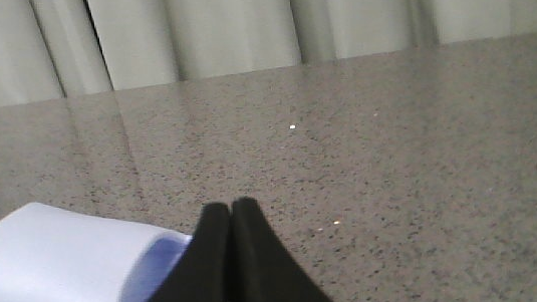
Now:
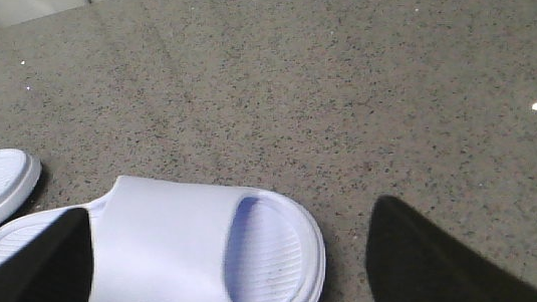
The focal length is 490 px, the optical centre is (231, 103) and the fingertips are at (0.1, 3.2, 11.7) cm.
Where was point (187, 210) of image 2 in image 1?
[96, 236]
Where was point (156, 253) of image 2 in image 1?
[47, 270]
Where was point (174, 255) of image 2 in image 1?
[67, 274]
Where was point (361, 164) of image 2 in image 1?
[305, 230]
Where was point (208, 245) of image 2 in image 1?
[110, 268]
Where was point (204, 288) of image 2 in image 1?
out of view
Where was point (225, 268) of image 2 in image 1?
[124, 293]
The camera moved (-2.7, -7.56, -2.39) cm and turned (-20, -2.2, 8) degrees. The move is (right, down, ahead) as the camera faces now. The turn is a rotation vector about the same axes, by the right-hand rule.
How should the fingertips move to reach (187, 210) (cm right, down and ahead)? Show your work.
In image 1: (96, 236)
Lens distortion: small
Without the rotation = (96, 236) rotated by (20, 2.2, -8) degrees = (128, 77)
Shift in y = 77 − 210 = -133 px
Pixels from centre = 77 − 103 = -26 px
Depth = (focal length × move down − pixels from centre × move ahead) ÷ shift = (490 × (-7.56) − (-26) × (-2.39)) ÷ (-133) = (-3704.4 − 62.14) ÷ (-133) = -3766.54 ÷ (-133) = 28.3 cm
Right of the camera = (x − centre x) × depth ÷ focal length = (187 − 231) × 28.3 ÷ 490 = -2.5 cm
Down from the camera = (y − centre y) × depth ÷ focal length = (210 − 103) × 28.3 ÷ 490 = 6.2 cm
From the fingertips = (right, down, depth) − fingertips = (-2.5, 6.2, 28.3) − (0.1, 3.2, 11.7) = (-2.6, 3.0, 16.6) cm
Between the fingers? no
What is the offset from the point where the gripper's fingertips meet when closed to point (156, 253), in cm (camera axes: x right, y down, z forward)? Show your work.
In image 1: (47, 270)
Lens distortion: small
Without the rotation = (47, 270) rotated by (20, 2.2, -8) degrees = (90, 113)
Shift in y = 113 − 253 = -140 px
Pixels from centre = 113 − 103 = 10 px
Depth = (focal length × move down − pixels from centre × move ahead) ÷ shift = (490 × (-7.56) − 10 × (-2.39)) ÷ (-140) = (-3704.4 − (-23.9)) ÷ (-140) = -3680.5 ÷ (-140) = 26.3 cm
Right of the camera = (x − centre x) × depth ÷ focal length = (156 − 231) × 26.3 ÷ 490 = -4.0 cm
Down from the camera = (y − centre y) × depth ÷ focal length = (253 − 103) × 26.3 ÷ 490 = 8.1 cm
From the fingertips = (right, down, depth) − fingertips = (-4.0, 8.1, 26.3) − (0.1, 3.2, 11.7) = (-4.1, 4.9, 14.6) cm
Between the fingers? no
